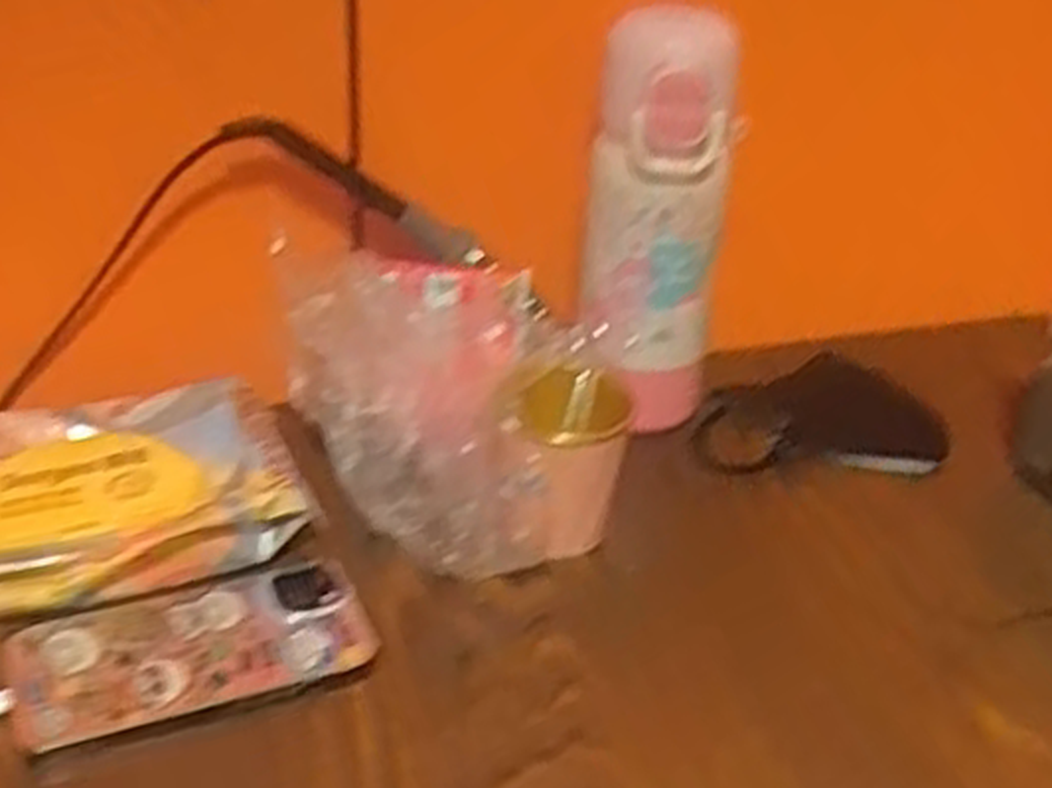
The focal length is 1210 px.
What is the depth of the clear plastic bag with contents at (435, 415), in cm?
60.8
